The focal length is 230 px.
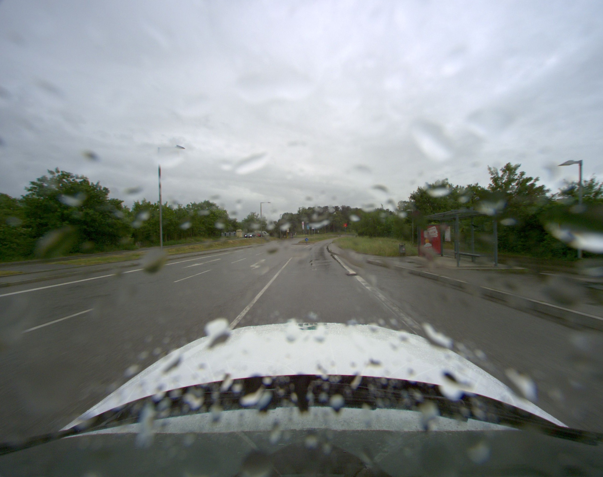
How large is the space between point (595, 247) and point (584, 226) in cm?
165

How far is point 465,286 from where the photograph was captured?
634 centimetres

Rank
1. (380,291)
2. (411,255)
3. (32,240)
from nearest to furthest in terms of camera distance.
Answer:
(380,291)
(411,255)
(32,240)

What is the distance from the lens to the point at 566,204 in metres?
11.5

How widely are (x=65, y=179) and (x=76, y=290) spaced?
18.7m

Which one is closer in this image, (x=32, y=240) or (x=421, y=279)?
(x=421, y=279)

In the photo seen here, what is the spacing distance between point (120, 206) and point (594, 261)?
108ft

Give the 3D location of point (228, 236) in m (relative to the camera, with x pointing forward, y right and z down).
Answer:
(51.46, -17.63, -0.13)

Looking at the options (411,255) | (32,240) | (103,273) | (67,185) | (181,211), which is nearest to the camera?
(103,273)

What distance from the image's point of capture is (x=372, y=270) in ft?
32.8

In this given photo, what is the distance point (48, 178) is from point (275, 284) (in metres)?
22.2

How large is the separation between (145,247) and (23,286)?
26.7m

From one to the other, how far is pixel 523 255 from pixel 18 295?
21500 mm

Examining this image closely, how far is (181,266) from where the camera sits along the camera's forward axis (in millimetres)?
12116

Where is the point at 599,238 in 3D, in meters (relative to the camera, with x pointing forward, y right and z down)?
(9.88, 12.86, 0.05)

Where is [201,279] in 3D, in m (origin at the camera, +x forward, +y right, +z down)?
(8.32, -3.85, 1.55)

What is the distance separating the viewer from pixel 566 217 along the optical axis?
37.3ft

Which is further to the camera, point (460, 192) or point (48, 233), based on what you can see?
point (460, 192)

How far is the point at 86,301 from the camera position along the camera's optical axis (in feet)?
18.0

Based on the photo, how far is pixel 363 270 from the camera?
10.4 metres

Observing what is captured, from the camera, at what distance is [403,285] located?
6951mm

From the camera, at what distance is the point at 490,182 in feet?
56.2

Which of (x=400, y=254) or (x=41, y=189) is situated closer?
(x=400, y=254)
